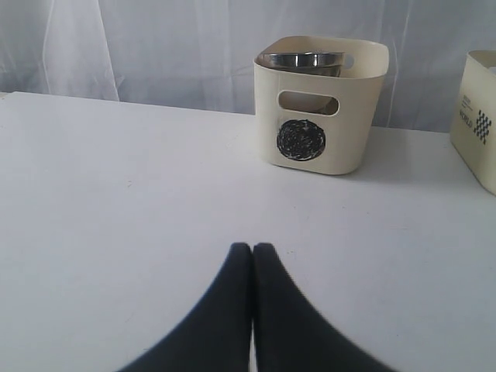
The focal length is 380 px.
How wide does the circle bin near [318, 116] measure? 182 millimetres
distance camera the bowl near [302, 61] 691 millimetres
